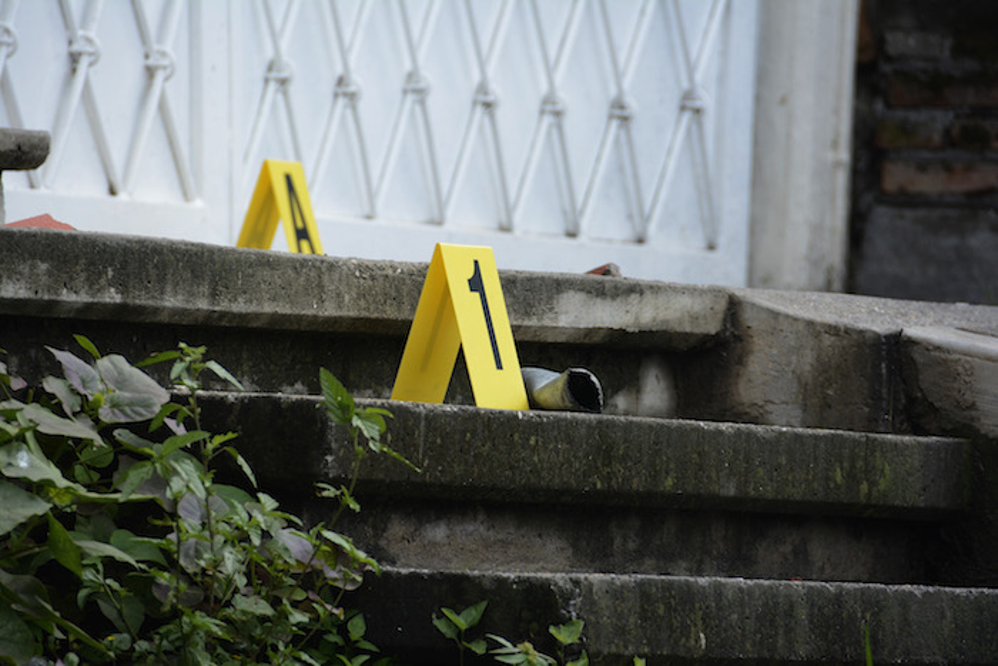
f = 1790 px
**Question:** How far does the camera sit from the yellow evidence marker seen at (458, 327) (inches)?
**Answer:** 82.4 inches

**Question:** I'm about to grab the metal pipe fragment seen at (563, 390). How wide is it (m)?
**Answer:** 0.046 meters

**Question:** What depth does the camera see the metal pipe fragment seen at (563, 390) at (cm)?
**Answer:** 208.1 centimeters

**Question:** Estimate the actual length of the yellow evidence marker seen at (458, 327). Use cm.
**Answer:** 19.1 centimeters

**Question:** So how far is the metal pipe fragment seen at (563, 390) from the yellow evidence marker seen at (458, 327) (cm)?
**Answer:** 14.4 centimeters

